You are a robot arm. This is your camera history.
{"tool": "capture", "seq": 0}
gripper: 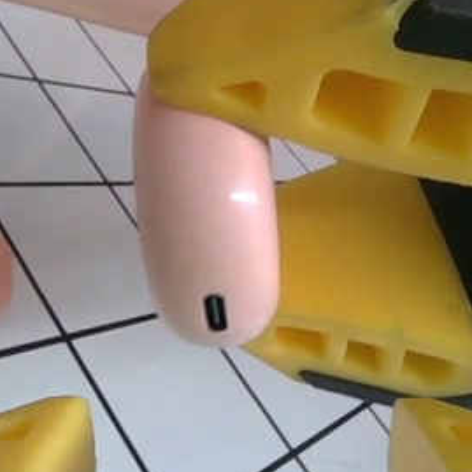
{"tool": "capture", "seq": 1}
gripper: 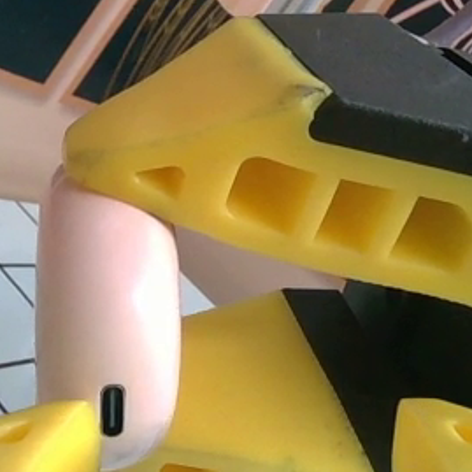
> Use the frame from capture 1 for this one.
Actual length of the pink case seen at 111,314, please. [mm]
38
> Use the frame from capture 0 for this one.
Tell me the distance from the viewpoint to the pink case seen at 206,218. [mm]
95
